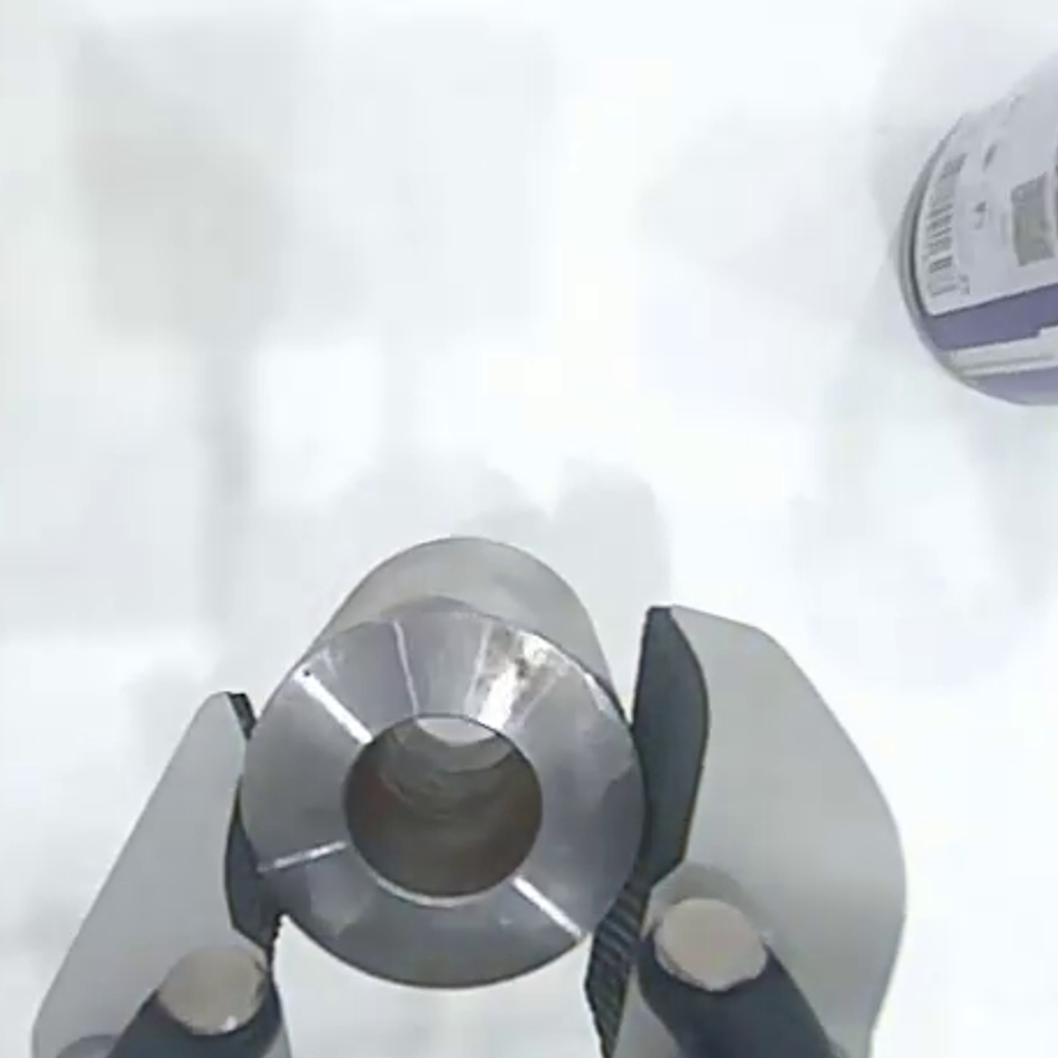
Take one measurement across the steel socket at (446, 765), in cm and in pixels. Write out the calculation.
Real size ≈ 3.5 cm
Edges: (305, 654), (613, 897)
Size in the image = √((613 - 305)² + (897 - 654)²) = 392 px
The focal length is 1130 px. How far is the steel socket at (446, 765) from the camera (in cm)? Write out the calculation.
Depth = focal length × real size / size in the image = 1130 × 3.5 / 392 = 10.1 cm
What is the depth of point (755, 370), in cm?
16.8
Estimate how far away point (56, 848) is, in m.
0.19
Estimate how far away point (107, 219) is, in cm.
16.5
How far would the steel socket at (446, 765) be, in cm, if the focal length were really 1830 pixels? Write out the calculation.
Depth = focal length × real size / size in the image = 1830 × 3.5 / 392 = 16.3 cm
